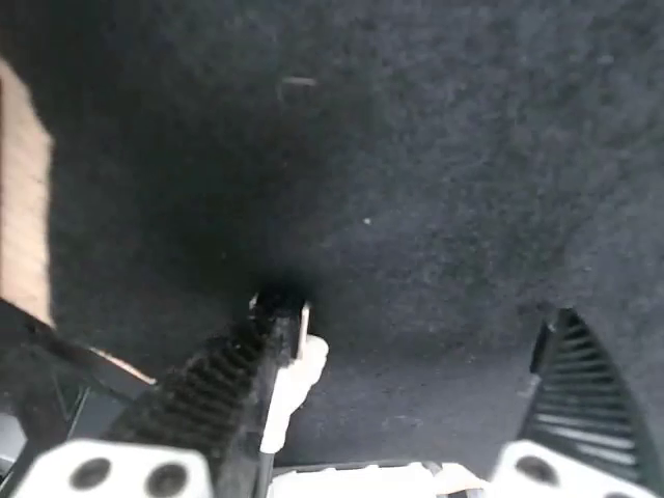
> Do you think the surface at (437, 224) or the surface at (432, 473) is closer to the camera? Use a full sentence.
Checking the surface at (437, 224) against the surface at (432, 473), the one with less depth is the surface at (437, 224).
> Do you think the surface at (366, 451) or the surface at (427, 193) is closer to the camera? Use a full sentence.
Checking the surface at (366, 451) against the surface at (427, 193), the one with less depth is the surface at (427, 193).
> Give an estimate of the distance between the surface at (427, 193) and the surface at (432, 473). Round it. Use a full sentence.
The distance separating the surface at (427, 193) and the surface at (432, 473) is roughly 13 centimeters.
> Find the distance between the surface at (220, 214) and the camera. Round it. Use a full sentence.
In this image, the depth of the surface at (220, 214) is roughly 10 centimeters.
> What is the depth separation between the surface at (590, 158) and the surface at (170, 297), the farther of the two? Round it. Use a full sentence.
Taking the surface at (590, 158) as the reference, the surface at (170, 297) is farther away by 2 centimeters.
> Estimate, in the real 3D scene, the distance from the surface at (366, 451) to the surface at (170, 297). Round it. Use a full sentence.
The direct distance between the surface at (366, 451) and the surface at (170, 297) works out to 9 centimeters.
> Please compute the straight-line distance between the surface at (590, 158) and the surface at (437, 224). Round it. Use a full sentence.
The surface at (590, 158) and the surface at (437, 224) are 3 centimeters apart.
